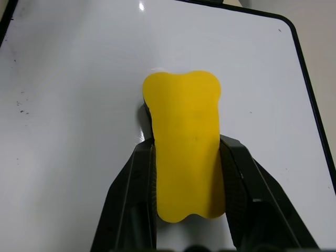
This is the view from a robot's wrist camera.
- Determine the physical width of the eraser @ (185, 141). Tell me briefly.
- The breadth of the eraser @ (185, 141) is about 3 cm.
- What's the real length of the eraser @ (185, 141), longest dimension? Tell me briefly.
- The overall length of the eraser @ (185, 141) works out to 6 cm.
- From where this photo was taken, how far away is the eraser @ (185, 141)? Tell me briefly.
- The depth of the eraser @ (185, 141) is 9 cm.
